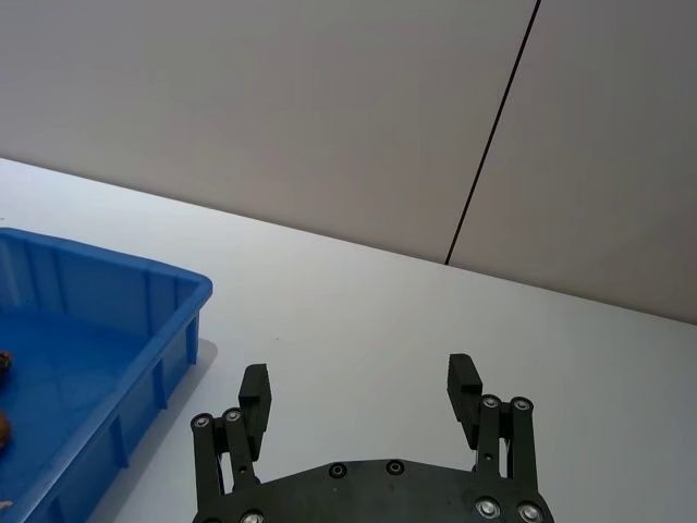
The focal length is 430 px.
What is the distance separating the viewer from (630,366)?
1.515 feet

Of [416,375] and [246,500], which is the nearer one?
[246,500]

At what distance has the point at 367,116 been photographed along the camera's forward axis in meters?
0.505

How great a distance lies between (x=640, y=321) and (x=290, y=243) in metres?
0.463

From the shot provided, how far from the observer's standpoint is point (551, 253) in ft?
1.821

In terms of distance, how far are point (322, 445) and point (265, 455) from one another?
0.042 metres

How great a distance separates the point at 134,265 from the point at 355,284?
0.243 metres

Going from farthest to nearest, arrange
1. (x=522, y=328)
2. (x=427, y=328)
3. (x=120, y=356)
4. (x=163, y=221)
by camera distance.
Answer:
1. (x=163, y=221)
2. (x=522, y=328)
3. (x=427, y=328)
4. (x=120, y=356)

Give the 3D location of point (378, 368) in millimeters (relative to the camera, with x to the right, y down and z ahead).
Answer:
(29, 96, 387)

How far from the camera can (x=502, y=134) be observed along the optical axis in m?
0.492

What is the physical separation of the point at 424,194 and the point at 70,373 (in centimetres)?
41.4

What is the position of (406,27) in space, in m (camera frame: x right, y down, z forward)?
(0.064, -0.250, 0.454)

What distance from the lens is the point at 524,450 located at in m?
0.137

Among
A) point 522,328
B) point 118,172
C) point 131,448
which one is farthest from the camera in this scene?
point 118,172

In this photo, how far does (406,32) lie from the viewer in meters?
0.456

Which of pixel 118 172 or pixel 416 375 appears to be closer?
pixel 416 375

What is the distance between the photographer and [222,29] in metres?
0.481

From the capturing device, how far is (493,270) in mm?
580

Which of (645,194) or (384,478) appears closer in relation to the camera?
(384,478)

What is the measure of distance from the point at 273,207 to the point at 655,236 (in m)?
0.482

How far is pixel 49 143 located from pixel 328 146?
38.7 cm

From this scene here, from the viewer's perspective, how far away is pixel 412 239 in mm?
575

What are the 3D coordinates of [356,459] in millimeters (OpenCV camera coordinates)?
(8, 144, 311)
